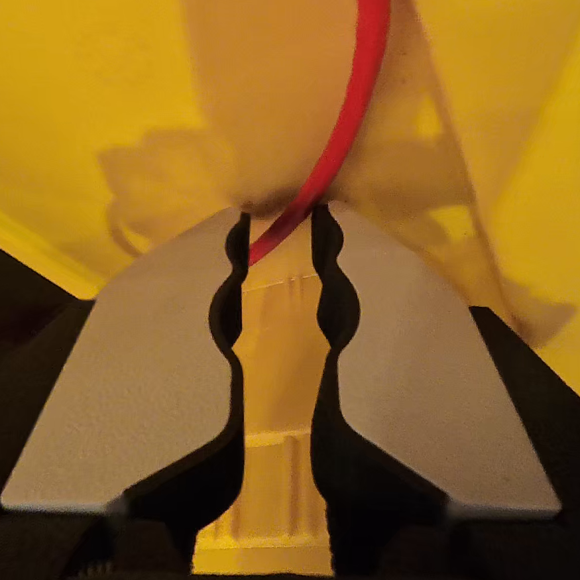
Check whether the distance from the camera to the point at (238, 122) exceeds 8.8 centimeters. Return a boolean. true
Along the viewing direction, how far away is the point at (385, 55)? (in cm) approximately 10.2 centimeters
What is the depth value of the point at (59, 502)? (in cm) approximately 6.5 centimeters
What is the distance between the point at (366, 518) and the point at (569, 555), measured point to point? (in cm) approximately 2.4 centimeters
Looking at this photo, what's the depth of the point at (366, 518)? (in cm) approximately 7.5 centimeters
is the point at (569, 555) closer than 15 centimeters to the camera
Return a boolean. true
